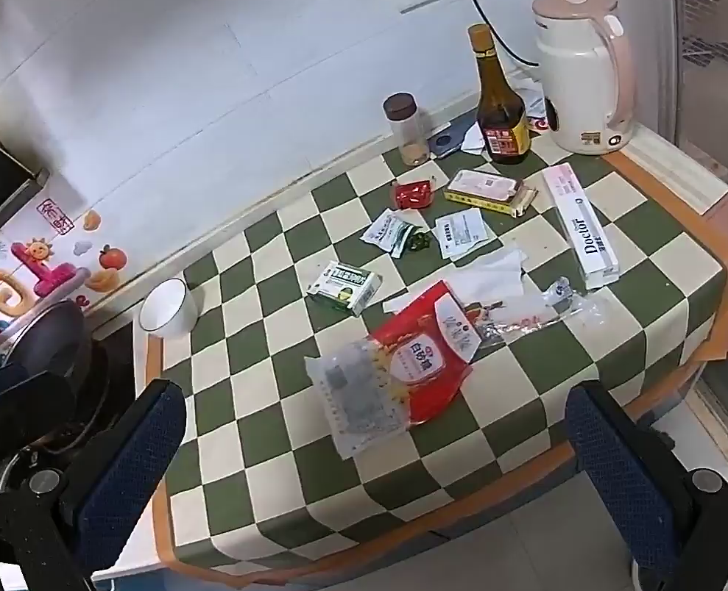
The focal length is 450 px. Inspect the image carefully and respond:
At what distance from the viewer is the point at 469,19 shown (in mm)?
918

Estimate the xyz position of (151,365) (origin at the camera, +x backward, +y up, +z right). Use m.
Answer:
(-0.967, -0.169, -0.488)

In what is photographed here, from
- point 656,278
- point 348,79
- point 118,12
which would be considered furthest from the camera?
point 348,79

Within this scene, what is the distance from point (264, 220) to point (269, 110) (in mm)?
278

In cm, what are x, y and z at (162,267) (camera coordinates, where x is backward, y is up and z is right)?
(-110.9, 6.6, -52.5)

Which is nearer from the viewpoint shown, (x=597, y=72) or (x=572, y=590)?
(x=597, y=72)

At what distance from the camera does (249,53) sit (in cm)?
83.3

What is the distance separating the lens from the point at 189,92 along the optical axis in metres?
0.848

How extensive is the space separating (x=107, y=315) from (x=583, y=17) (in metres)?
1.332

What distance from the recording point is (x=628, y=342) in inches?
17.34

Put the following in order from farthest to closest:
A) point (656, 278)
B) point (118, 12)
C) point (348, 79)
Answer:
point (348, 79) > point (118, 12) > point (656, 278)

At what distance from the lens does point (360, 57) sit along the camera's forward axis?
0.920 meters

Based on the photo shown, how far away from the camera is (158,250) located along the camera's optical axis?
1096 millimetres

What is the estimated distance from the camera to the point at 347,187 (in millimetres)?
1064

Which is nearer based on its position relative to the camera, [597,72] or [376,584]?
[597,72]

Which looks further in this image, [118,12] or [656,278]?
[118,12]

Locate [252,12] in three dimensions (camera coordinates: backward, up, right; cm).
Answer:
(-77.2, 56.4, -22.8)

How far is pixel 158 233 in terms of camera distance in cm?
106.3

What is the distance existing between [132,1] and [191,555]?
1.007 m

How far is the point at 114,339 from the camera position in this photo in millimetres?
1063

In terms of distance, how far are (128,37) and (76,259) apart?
0.588m

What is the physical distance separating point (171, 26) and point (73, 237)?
0.574 m

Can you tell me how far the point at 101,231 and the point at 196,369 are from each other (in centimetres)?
43.9
